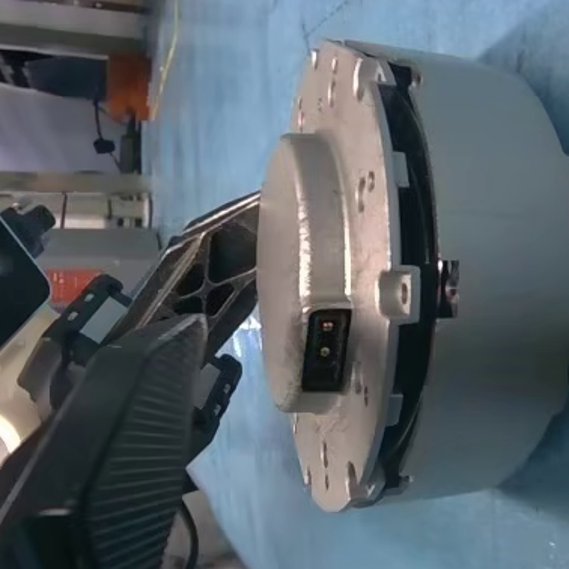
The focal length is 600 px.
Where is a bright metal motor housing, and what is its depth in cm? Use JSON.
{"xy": [422, 166], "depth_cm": 9.1}
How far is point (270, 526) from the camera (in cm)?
30.7
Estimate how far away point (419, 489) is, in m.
0.102
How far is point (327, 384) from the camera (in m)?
0.103
